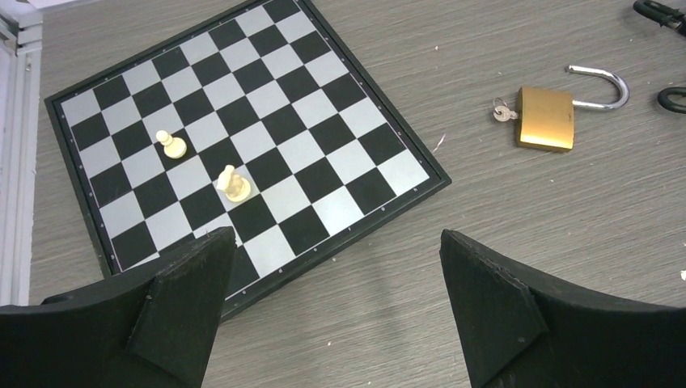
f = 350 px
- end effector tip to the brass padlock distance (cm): 30
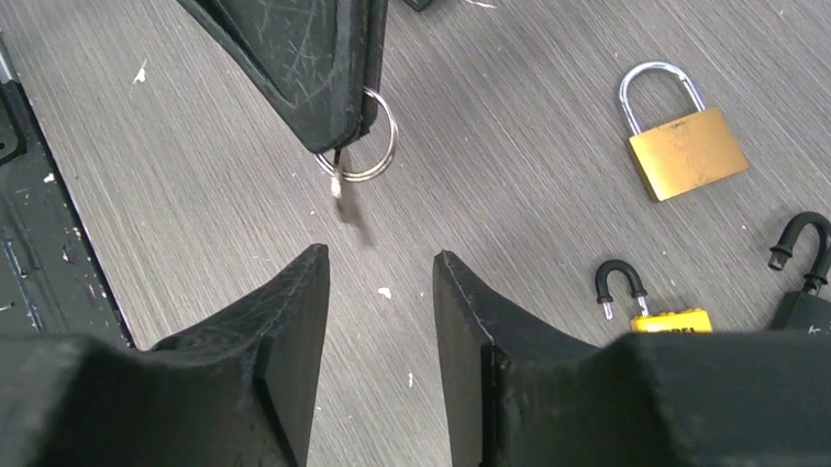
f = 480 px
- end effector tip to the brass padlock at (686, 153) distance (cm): 28
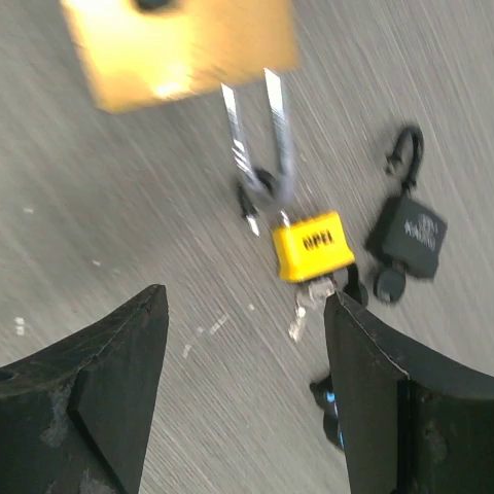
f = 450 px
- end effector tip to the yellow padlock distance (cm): 14
